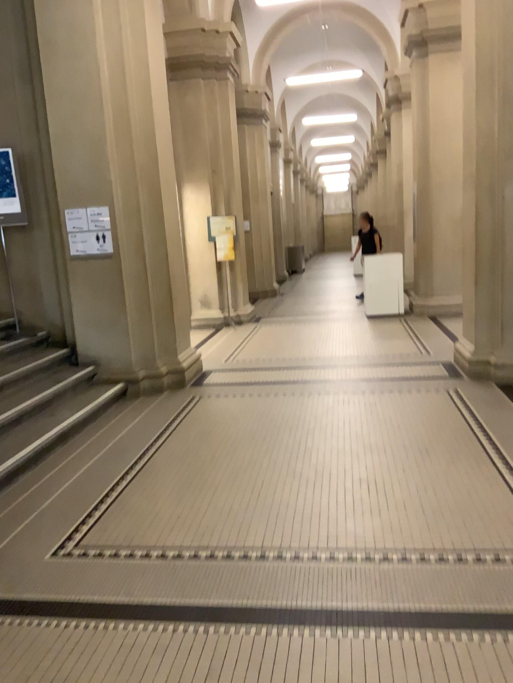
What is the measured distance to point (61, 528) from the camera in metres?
3.04

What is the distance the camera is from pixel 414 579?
7.87 feet

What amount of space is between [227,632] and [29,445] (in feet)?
7.72

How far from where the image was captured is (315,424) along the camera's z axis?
4395 millimetres

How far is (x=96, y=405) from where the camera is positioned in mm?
4887

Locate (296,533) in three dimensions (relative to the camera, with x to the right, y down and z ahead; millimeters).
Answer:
(193, 961, 2836)

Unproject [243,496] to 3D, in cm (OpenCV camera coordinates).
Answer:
(-8, 90, 328)

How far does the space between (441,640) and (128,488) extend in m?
2.03

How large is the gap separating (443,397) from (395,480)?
171cm

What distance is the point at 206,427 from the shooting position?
4473mm

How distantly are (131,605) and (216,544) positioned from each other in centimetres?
55

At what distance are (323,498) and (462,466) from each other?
916 mm

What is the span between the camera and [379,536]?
9.04ft

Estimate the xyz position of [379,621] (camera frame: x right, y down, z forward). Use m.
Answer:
(0.46, 1.07, 2.17)

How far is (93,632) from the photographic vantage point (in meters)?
2.20

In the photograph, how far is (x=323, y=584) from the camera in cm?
241

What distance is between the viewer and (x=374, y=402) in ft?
15.8
